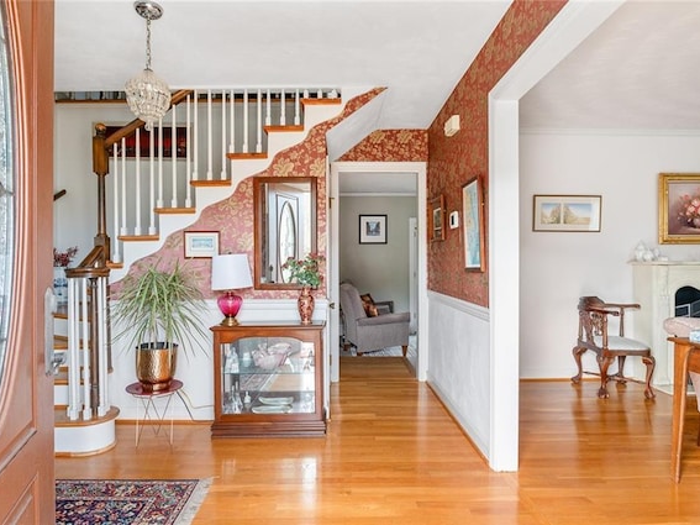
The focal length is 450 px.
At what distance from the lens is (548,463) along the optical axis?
274 cm

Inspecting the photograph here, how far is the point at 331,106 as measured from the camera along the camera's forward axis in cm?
337

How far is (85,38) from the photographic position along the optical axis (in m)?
2.59

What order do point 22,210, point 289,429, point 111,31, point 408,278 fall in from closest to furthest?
point 22,210 < point 111,31 < point 289,429 < point 408,278

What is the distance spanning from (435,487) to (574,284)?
2972 millimetres

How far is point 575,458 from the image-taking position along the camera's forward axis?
9.22 ft

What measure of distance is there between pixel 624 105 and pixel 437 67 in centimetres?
191

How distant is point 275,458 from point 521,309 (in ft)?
9.59

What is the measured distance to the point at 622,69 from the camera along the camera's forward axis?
306cm

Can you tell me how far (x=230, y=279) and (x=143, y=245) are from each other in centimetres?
81

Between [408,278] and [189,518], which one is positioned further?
[408,278]

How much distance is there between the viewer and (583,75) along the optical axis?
317 cm

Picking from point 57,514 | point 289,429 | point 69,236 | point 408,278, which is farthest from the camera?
point 408,278

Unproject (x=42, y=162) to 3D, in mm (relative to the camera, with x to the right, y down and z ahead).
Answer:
(-684, -222, 980)

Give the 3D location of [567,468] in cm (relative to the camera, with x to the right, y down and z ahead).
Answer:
(129, 123, 268)

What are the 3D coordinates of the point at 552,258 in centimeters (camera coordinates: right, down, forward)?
(206, -4, 458)

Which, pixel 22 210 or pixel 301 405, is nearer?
pixel 22 210

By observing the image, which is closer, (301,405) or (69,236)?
(301,405)

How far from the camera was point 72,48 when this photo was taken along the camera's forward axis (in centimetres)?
271

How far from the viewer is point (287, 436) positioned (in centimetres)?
310

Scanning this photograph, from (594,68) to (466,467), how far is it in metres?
2.72

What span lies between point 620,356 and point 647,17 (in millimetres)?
2938

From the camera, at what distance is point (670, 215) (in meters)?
4.56
